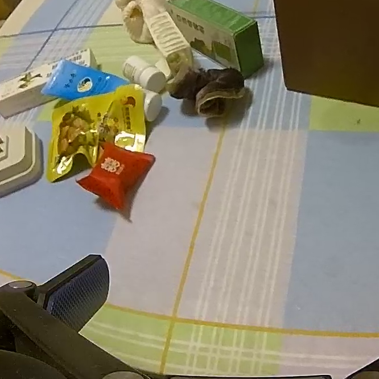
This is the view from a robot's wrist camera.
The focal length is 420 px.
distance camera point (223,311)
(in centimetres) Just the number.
28.3
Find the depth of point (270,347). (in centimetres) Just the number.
26.1
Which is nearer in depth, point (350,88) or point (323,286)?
point (323,286)
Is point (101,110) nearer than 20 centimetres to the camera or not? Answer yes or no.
no
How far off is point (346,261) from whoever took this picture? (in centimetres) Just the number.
27.9
